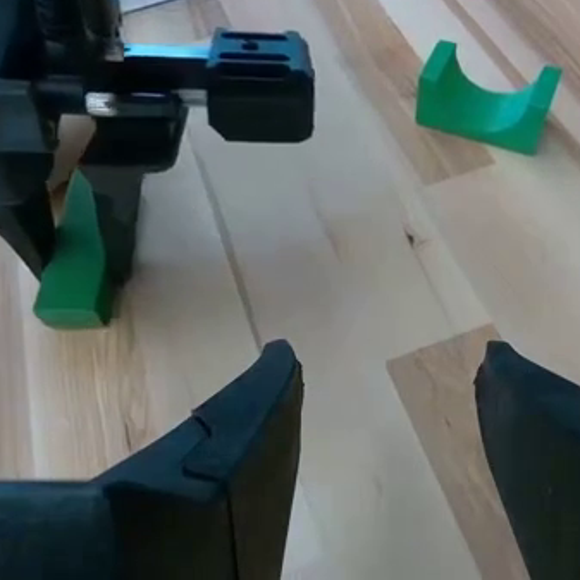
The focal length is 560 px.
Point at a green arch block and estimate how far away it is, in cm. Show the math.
Location: (496, 117)
Edge pixels: (420, 78), (548, 112)
Size in pixels = √((548 − 420)² + (112 − 78)²) = 132 px
True size ≈ 5.9 cm
Depth = focal length × true size / size in pixels = 560 × 5.9 / 132 = 25.0 cm
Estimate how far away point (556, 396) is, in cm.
8.0
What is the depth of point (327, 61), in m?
0.307
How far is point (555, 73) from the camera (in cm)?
25.1
